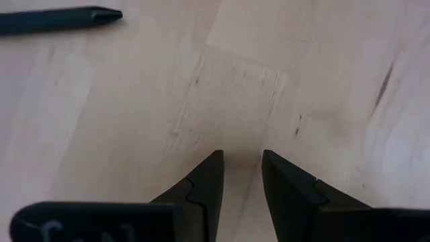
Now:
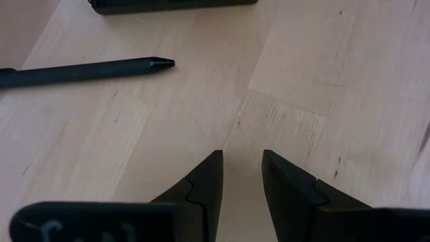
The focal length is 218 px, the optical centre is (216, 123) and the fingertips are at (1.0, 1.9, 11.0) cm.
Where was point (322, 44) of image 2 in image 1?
out of view
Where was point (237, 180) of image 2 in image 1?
[196, 142]
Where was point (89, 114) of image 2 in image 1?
[23, 75]
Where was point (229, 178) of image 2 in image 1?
[187, 140]
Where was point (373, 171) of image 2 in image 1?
[332, 127]
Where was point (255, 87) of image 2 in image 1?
[215, 42]
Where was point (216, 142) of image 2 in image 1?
[172, 103]
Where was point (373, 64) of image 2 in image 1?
[337, 18]
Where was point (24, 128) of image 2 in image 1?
out of view
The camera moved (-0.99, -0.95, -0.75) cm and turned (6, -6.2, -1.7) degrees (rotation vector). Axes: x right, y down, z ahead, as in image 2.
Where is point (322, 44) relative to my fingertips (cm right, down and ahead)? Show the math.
In image 1: out of view, so can't triangulate
Depth ≈ 12.9 cm
Right of the camera = (x - centre x) * depth / focal length = (322 - 216) * 12.9 / 218 = 6.3 cm
Down from the camera = (y - centre y) * depth / focal length = (44 - 123) * 12.9 / 218 = -4.7 cm
Offset = (right, down, depth) - fingertips = (6.3, -4.7, 12.9) - (1.0, 1.9, 11.0) = (5.3, -6.6, 1.9) cm
Would the fingertips close on that exact spot? no
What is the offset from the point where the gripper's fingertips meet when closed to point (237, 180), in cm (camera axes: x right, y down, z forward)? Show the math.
In image 1: (196, 142)
Lens distortion: small
Without the rotation = (196, 142) rotated by (-6, 6.2, 1.7) degrees = (219, 165)
Parallax in x = 219 - 237 = -18 px
Pixels from centre = 219 - 216 = 3 px
Depth = (focal length * move right - pixels from centre * move ahead) / parallax = (218 * (-0.99) - 3 * (-0.75)) / (-18) = (-215.82 - (-2.25)) / (-18) = -213.57 / (-18) = 11.9 cm
Right of the camera = (x - centre x) * depth / focal length = (237 - 216) * 11.9 / 218 = 1.1 cm
Down from the camera = (y - centre y) * depth / focal length = (180 - 123) * 11.9 / 218 = 3.1 cm
Offset = (right, down, depth) - fingertips = (1.1, 3.1, 11.9) - (1.0, 1.9, 11.0) = (0.1, 1.2, 0.9) cm
Would the fingertips close on that exact spot? maybe
